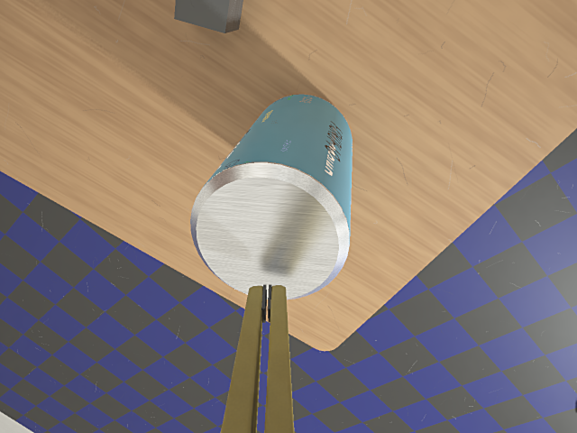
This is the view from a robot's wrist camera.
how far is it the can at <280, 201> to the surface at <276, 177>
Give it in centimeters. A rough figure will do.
1
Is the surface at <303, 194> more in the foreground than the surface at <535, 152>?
Yes
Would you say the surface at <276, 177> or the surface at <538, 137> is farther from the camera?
surface at <538, 137>
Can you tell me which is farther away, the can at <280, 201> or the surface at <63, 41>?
surface at <63, 41>
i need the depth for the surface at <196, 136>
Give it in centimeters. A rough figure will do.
27
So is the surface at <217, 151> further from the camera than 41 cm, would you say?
No
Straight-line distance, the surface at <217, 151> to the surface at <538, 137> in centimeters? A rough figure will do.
21
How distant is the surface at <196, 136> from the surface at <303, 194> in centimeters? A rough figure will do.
15
